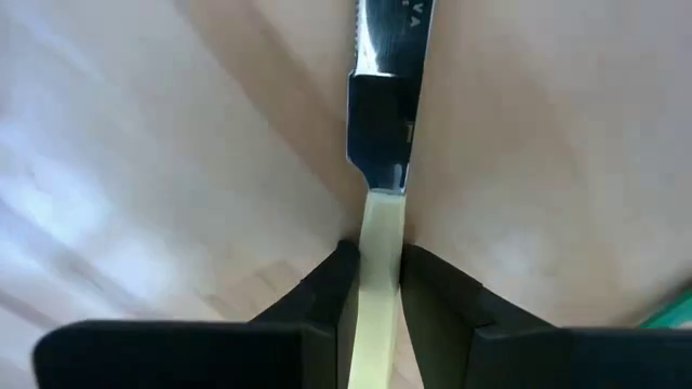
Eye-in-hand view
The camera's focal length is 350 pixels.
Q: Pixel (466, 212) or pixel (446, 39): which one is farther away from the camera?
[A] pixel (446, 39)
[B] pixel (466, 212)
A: B
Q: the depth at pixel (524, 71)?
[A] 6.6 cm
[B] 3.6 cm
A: A
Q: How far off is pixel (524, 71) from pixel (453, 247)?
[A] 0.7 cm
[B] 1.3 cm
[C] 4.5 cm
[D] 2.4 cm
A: C
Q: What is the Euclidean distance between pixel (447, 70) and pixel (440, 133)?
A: 1.3 cm
